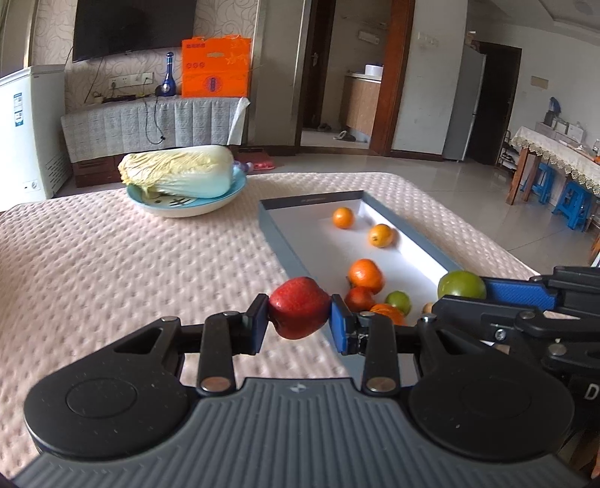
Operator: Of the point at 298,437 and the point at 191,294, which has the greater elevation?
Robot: The point at 298,437
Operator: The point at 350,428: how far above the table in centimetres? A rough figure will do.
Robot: 15 centimetres
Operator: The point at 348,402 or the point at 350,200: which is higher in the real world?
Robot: The point at 348,402
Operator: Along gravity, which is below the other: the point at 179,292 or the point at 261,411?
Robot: The point at 179,292
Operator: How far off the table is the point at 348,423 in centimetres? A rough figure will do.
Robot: 15 centimetres
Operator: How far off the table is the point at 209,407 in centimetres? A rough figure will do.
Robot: 14 centimetres
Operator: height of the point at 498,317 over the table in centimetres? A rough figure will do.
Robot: 13 centimetres
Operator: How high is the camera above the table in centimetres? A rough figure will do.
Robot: 20 centimetres
